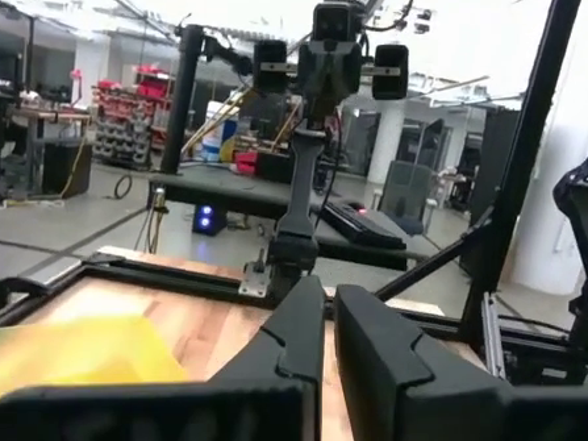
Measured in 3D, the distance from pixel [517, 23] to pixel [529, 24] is 12.1 cm.
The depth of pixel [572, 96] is 381.1 cm.
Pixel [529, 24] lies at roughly 459.1 cm from the camera.
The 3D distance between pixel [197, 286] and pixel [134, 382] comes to 30.7 cm.
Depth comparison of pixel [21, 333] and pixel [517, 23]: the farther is pixel [517, 23].
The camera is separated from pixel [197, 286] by 84.0 cm.
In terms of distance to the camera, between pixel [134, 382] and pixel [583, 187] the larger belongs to pixel [583, 187].
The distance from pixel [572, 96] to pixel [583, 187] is 356.3 cm.
